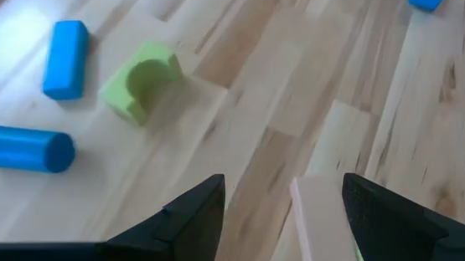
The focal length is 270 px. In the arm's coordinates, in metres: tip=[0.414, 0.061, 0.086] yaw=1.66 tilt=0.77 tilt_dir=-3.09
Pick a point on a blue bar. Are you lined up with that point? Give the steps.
Blue bar: pixel (64, 47)
Where the gripper would land, going straight down: (272, 222)
Error right in the image ≈ -0.182 m
Error up in the image ≈ 0.145 m
Image right, in the arm's axes = (cos(yaw), sin(yaw)) = (cos(1.66), sin(1.66)) = (-0.089, 0.996)
Image up, in the arm's axes = (-sin(yaw), cos(yaw)) = (-0.996, -0.089)
Move = error right · image right + error up · image up = -0.182 · (-0.089, 0.996) + 0.145 · (-0.996, -0.089) = (-0.128, -0.194) m
Target = tip + move = (0.414, 0.061) + (-0.128, -0.194) = (0.286, -0.133) m
Distance to move = √((-0.128)² + (-0.194)²) = 0.232 m
Lined up (within 0.02 m)? 0.232 ≥ 0.02, so no
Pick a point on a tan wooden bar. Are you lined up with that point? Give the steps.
Tan wooden bar: pixel (316, 224)
Where the gripper would land, going straight down: (272, 222)
Error right in the image ≈ 0.027 m
Error up in the image ≈ -0.005 m
Image right, in the arm's axes = (cos(yaw), sin(yaw)) = (cos(1.66), sin(1.66)) = (-0.089, 0.996)
Image up, in the arm's axes = (-sin(yaw), cos(yaw)) = (-0.996, -0.089)
Move = error right · image right + error up · image up = 0.027 · (-0.089, 0.996) + (-0.005) · (-0.996, -0.089) = (0.003, 0.027) m
Target = tip + move = (0.414, 0.061) + (0.003, 0.027) = (0.417, 0.088) m
Distance to move = √(0.003² + 0.027²) = 0.027 m
Lined up (within 0.02 m)? 0.027 ≥ 0.02, so no
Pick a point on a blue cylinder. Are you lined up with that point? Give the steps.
Blue cylinder: pixel (31, 148)
Where the gripper would land, going straight down: (272, 222)
Error right in the image ≈ -0.170 m
Error up in the image ≈ 0.044 m
Image right, in the arm's axes = (cos(yaw), sin(yaw)) = (cos(1.66), sin(1.66)) = (-0.089, 0.996)
Image up, in the arm's axes = (-sin(yaw), cos(yaw)) = (-0.996, -0.089)
Move = error right · image right + error up · image up = -0.170 · (-0.089, 0.996) + 0.044 · (-0.996, -0.089) = (-0.029, -0.173) m
Target = tip + move = (0.414, 0.061) + (-0.029, -0.173) = (0.385, -0.112) m
Distance to move = √((-0.029)² + (-0.173)²) = 0.175 m
Lined up (within 0.02 m)? 0.175 ≥ 0.02, so no
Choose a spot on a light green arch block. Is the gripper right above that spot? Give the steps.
Light green arch block: pixel (143, 79)
Where the gripper would land, going straight down: (272, 222)
Error right in the image ≈ -0.107 m
Error up in the image ≈ 0.111 m
Image right, in the arm's axes = (cos(yaw), sin(yaw)) = (cos(1.66), sin(1.66)) = (-0.089, 0.996)
Image up, in the arm's axes = (-sin(yaw), cos(yaw)) = (-0.996, -0.089)
Move = error right · image right + error up · image up = -0.107 · (-0.089, 0.996) + 0.111 · (-0.996, -0.089) = (-0.101, -0.116) m
Target = tip + move = (0.414, 0.061) + (-0.101, -0.116) = (0.313, -0.055) m
Distance to move = √((-0.101)² + (-0.116)²) = 0.154 m
Lined up (within 0.02 m)? 0.154 ≥ 0.02, so no
